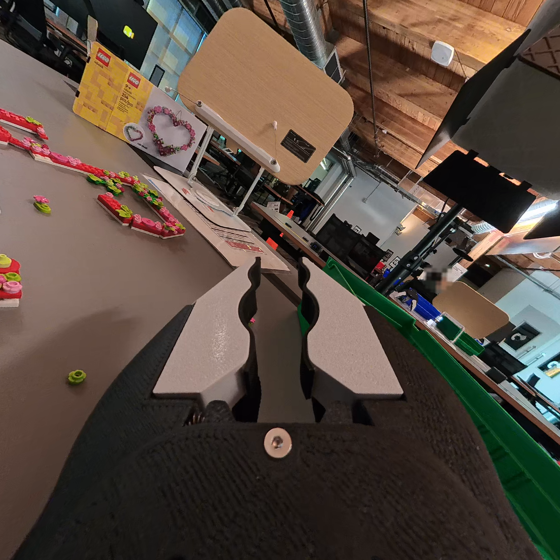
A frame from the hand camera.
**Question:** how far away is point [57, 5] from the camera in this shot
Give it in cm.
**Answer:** Approx. 384.5 centimeters

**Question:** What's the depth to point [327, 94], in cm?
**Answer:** Approx. 50.8 centimeters

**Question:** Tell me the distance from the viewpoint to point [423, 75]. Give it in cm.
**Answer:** Approx. 365.6 centimeters

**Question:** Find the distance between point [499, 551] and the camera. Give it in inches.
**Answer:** Approx. 1.5 inches

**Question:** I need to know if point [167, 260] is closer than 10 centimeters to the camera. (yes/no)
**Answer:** No

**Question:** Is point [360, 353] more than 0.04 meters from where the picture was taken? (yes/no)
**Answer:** Yes

